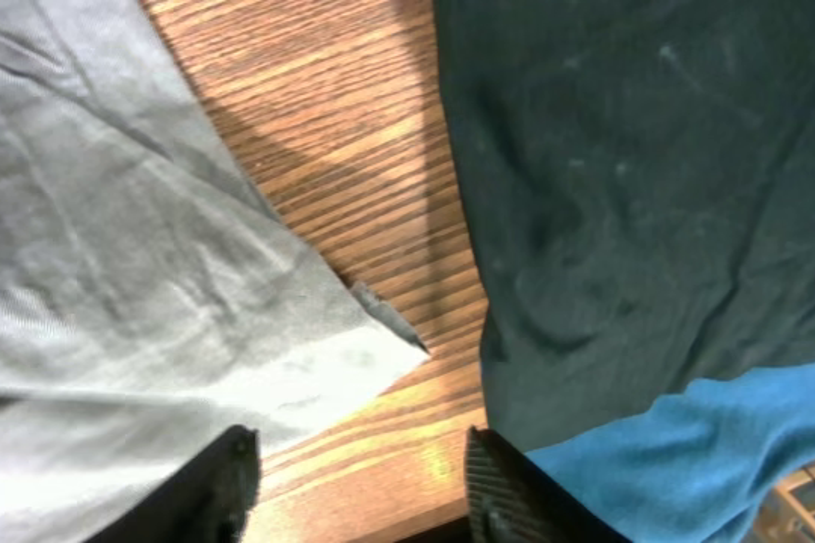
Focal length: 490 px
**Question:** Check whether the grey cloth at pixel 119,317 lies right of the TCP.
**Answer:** No

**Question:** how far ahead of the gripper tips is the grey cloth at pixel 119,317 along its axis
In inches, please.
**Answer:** Roughly 2.3 inches ahead of the tips.

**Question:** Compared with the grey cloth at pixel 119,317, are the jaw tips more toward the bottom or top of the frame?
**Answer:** The jaw tips are nearer the bottom of the frame than the grey cloth at pixel 119,317.

